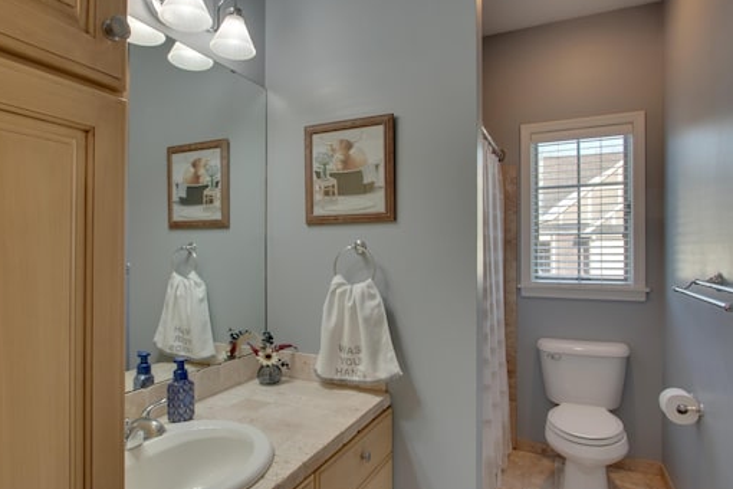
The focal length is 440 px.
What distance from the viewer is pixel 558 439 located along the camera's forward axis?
228cm

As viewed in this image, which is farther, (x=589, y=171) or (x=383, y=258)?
(x=589, y=171)

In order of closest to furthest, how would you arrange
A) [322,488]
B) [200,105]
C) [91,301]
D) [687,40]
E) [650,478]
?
1. [91,301]
2. [322,488]
3. [200,105]
4. [687,40]
5. [650,478]

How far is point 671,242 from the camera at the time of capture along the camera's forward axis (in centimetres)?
244

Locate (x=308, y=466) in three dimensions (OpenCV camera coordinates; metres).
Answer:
(-0.15, 0.58, 1.14)

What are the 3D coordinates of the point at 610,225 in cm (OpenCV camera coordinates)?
(151, -12, 279)

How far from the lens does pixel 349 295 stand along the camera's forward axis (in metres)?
1.67

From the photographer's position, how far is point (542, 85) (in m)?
2.90

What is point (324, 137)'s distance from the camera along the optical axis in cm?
178

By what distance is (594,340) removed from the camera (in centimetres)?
277

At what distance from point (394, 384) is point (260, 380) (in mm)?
535

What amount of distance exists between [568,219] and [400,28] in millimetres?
1807

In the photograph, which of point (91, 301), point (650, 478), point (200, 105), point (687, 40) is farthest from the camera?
point (650, 478)

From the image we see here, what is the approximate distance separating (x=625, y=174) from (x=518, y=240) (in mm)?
735

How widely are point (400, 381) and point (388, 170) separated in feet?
2.63

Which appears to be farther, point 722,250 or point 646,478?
point 646,478

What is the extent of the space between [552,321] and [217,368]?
213cm

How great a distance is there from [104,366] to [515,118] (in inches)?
114

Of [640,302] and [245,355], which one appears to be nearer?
[245,355]

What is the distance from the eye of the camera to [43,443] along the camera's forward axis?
0.53 m

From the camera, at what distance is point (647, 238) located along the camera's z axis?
106 inches

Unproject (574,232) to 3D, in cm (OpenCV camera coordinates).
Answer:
(133, -8, 287)

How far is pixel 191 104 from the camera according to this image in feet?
5.09
